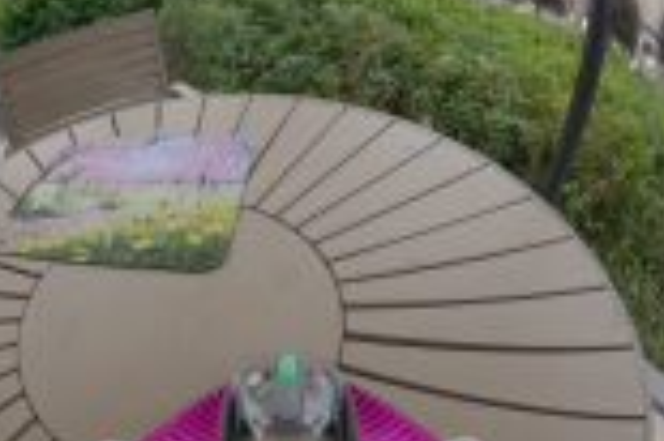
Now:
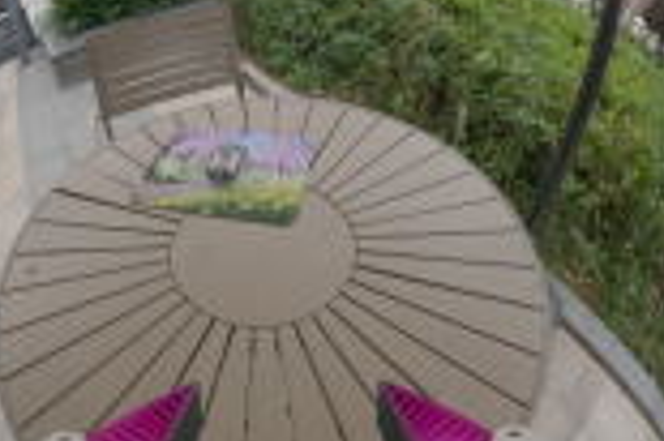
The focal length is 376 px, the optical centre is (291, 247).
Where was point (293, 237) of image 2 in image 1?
[221, 289]
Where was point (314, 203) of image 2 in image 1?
[258, 228]
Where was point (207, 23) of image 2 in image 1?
[129, 35]
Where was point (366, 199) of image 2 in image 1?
[343, 214]
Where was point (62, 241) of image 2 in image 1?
out of view
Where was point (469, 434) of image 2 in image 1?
on the gripper
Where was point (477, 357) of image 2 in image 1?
out of view
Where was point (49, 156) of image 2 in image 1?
out of view
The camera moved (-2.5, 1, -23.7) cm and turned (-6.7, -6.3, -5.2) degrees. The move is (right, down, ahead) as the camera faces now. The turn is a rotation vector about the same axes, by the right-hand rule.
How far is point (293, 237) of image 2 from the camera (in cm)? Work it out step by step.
Same point in image 1: (221, 289)
Lens distortion: small
With the camera's turn undone = (221, 289) rotated by (6.7, 6.3, 5.2) degrees = (262, 240)
Shift in x = 262 - 293 = -31 px
Pixels from centre = 262 - 291 = -29 px
Depth = (focal length × move right - pixels from centre × move ahead) / shift = (376 × (-2.5) - (-29) × (-23.7)) / (-31) = (-940 - 687.3) / (-31) = -1627.3 / (-31) = 52.5 cm
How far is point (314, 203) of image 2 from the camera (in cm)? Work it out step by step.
Same point in image 1: (258, 228)
Lens distortion: small
With the camera's turn undone = (258, 228) rotated by (6.7, 6.3, 5.2) degrees = (303, 183)
Shift in y = 183 - 203 = -20 px
Pixels from centre = 183 - 247 = -64 px
Depth = (focal length × move down - pixels from centre × move ahead) / shift = (376 × 1 - (-64) × (-23.7)) / (-20) = (376 - 1516.8) / (-20) = -1140.8 / (-20) = 57.0 cm
